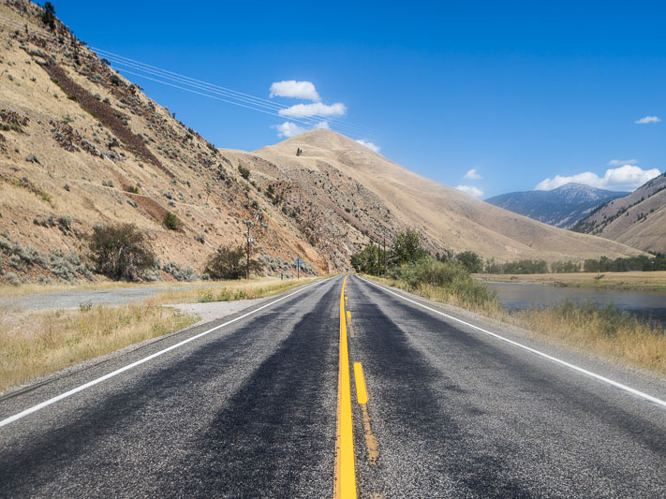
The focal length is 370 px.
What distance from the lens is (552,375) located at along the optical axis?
5895 mm

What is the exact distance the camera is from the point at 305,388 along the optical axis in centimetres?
517

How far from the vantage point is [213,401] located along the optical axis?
15.3 ft

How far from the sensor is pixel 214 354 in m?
7.34

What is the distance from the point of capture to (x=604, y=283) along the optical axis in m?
65.5

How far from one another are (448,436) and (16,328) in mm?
11936

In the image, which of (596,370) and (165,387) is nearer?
(165,387)

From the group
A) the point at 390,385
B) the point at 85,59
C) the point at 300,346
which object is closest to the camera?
the point at 390,385

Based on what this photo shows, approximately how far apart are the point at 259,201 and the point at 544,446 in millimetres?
68173

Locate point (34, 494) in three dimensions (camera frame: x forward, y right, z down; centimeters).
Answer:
(277, -218, 179)

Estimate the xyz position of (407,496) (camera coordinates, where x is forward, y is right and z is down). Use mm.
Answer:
(2605, 529, 1760)

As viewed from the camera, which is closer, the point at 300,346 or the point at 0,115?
the point at 300,346

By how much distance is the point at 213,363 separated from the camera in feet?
21.7

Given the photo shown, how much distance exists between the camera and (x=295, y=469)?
118 inches

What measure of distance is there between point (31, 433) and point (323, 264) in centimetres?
7271

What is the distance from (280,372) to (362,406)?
2.01 m

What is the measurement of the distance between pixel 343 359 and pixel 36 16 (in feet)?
270

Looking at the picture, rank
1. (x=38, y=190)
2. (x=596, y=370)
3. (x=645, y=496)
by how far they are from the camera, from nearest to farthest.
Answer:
(x=645, y=496) → (x=596, y=370) → (x=38, y=190)

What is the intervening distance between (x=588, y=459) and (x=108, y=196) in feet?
138

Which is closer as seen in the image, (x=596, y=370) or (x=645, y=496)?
(x=645, y=496)

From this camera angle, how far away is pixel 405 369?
20.2ft

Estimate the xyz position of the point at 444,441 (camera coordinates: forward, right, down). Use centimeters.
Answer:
(349, 107, 184)

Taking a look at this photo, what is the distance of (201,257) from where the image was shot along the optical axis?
40.7 m
